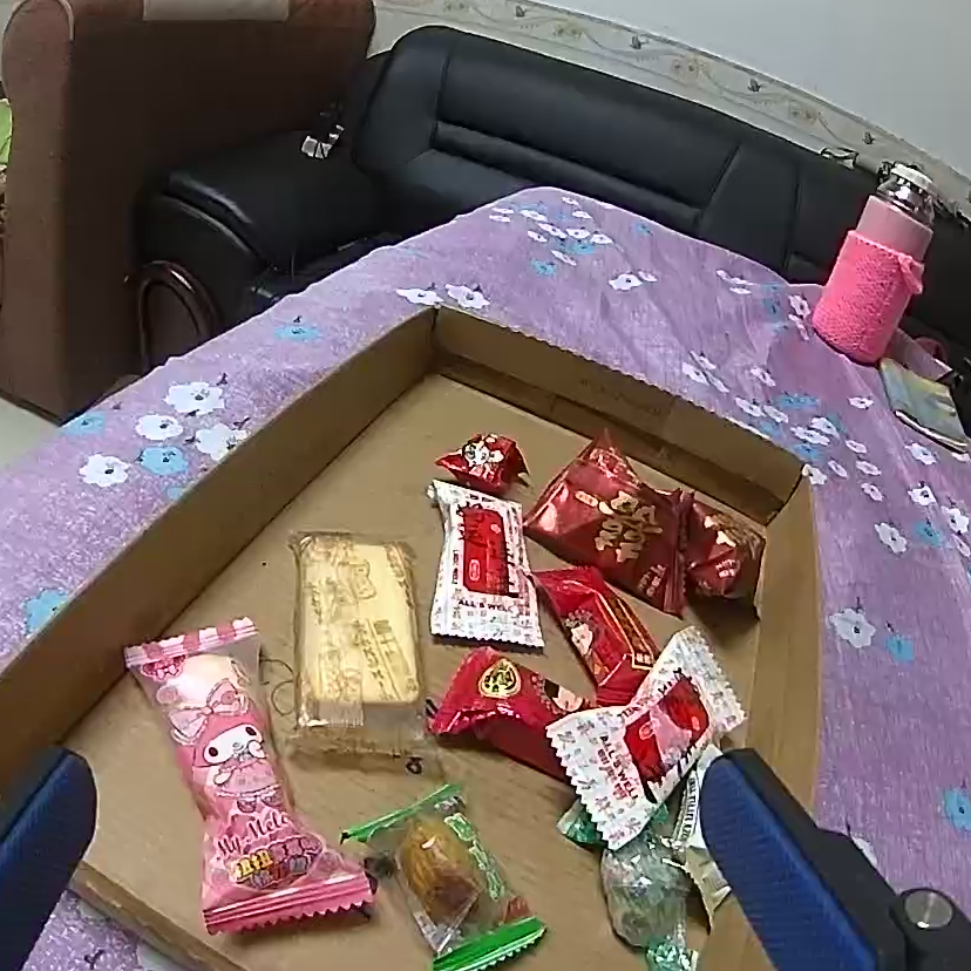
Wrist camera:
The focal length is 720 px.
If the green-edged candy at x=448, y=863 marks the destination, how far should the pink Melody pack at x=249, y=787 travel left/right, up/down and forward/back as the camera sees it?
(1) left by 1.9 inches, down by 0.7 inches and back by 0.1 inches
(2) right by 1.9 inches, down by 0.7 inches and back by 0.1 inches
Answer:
(2) right by 1.9 inches, down by 0.7 inches and back by 0.1 inches
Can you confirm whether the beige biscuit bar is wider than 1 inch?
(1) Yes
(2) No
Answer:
(1) Yes
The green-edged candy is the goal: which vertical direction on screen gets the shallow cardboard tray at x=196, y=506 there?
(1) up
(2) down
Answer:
(2) down
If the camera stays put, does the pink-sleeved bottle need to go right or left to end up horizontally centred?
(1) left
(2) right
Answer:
(1) left
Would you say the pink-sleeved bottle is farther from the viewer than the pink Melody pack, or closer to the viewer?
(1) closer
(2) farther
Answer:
(2) farther
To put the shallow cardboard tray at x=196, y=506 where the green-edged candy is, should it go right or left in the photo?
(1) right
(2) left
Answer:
(1) right
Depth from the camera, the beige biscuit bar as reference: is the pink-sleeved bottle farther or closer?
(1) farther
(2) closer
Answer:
(1) farther
